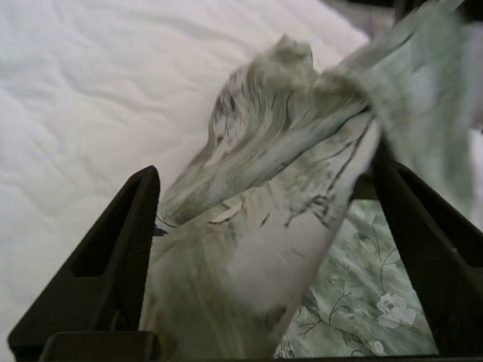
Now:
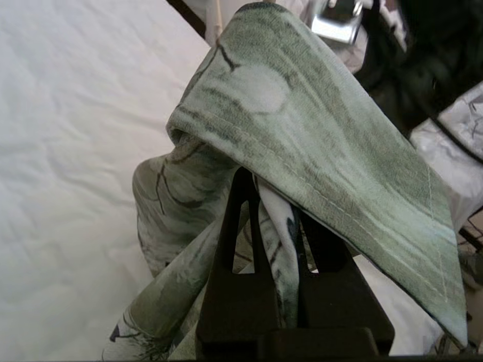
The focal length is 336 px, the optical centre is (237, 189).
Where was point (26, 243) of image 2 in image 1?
[54, 159]
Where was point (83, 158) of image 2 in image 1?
[97, 67]
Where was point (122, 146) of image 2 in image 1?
[136, 49]
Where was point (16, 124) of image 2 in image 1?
[21, 40]
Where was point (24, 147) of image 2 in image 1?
[34, 63]
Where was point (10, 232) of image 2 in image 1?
[37, 150]
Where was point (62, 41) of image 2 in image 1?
out of view
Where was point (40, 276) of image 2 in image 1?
[75, 189]
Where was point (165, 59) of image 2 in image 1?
out of view
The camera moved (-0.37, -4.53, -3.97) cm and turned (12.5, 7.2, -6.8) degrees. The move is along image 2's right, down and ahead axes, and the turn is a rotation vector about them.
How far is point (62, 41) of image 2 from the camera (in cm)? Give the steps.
Same point in image 1: out of view, so can't triangulate
Depth ≈ 62.1 cm
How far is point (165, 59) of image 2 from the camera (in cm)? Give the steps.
Same point in image 1: out of view, so can't triangulate
Depth ≈ 69.4 cm
